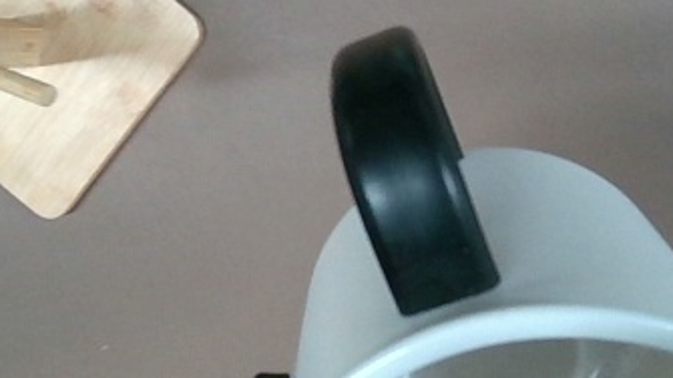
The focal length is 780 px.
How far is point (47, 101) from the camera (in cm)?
32.4
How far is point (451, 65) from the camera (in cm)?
46.9
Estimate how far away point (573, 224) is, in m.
0.139
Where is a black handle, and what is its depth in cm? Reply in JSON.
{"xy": [408, 163], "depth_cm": 11.3}
